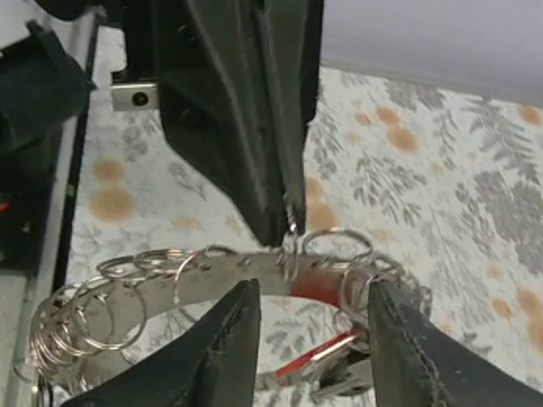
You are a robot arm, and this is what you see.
the surface at (489, 351) depth from viewpoint:
22.6 inches
nearer item, the surface at (503, 102) vs the surface at (454, 274):
The surface at (454, 274)
the surface at (323, 96) vs the surface at (393, 398) farther:
The surface at (323, 96)
measured depth of the surface at (504, 210):
27.7 inches
direct distance the surface at (489, 351)–the surface at (147, 133):
15.7 inches
